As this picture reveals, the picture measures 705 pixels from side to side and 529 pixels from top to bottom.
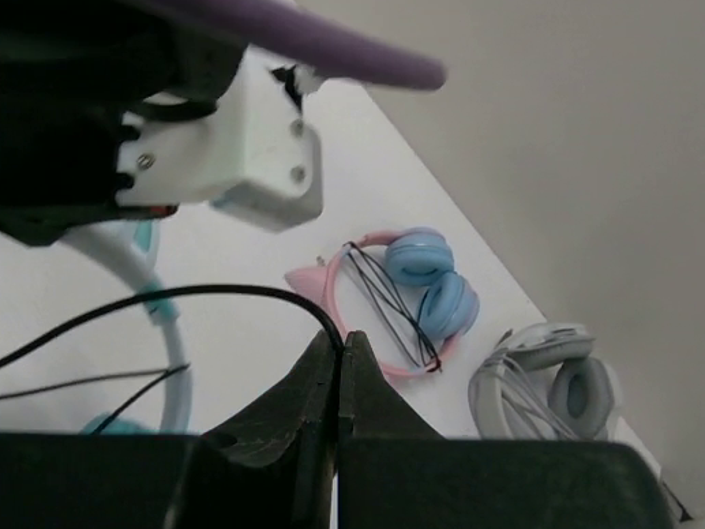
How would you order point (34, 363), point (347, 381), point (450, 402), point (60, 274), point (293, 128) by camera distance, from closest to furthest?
point (347, 381), point (293, 128), point (34, 363), point (60, 274), point (450, 402)

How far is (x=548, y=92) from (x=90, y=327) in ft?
1.975

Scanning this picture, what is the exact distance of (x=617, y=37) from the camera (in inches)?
24.45

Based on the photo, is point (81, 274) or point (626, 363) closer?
point (81, 274)

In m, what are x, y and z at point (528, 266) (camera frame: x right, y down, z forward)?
(0.269, 0.003, 0.813)

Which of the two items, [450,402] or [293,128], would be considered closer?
[293,128]

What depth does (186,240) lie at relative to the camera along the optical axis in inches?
21.51

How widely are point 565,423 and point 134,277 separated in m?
0.603

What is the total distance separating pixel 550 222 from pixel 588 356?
19.4cm

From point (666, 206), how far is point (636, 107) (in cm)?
13.0

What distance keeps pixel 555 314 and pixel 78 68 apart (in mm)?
809

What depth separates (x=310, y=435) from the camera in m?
0.078

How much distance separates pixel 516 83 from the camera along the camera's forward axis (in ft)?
2.342

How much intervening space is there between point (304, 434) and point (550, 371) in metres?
0.744

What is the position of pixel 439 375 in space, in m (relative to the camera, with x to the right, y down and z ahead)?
(0.106, 0.135, 0.647)

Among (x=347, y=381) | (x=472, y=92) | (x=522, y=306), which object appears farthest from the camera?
(x=522, y=306)

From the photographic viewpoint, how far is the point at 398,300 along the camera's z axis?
0.663 meters

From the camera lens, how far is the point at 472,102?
76.2cm

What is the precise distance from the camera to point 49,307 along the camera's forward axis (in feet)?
1.456

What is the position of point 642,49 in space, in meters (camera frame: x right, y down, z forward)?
(0.335, -0.248, 0.609)

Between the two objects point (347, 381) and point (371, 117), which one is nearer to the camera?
point (347, 381)

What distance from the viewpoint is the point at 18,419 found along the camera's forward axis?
0.394 m

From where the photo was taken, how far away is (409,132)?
33.26 inches
